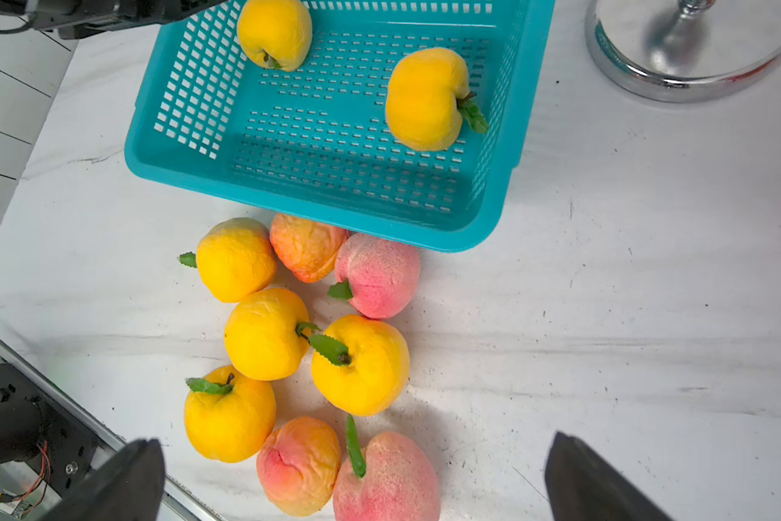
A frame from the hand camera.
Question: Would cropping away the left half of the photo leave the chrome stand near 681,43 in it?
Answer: yes

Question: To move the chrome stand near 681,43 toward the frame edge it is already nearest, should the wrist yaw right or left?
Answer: left

